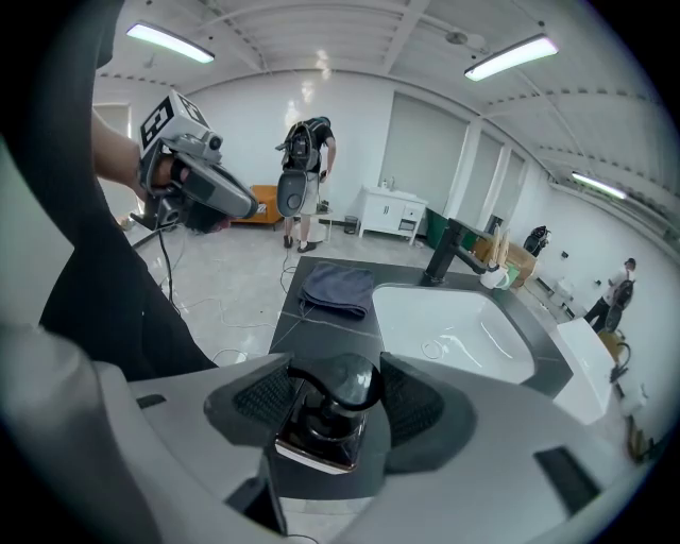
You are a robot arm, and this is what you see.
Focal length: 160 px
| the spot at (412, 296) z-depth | 405 millimeters |
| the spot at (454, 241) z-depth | 360 millimeters |
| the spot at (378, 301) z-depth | 384 millimeters |
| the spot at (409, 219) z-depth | 2468 millimeters |
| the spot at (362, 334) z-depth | 263 millimeters |
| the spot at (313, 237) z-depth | 2098 millimeters |
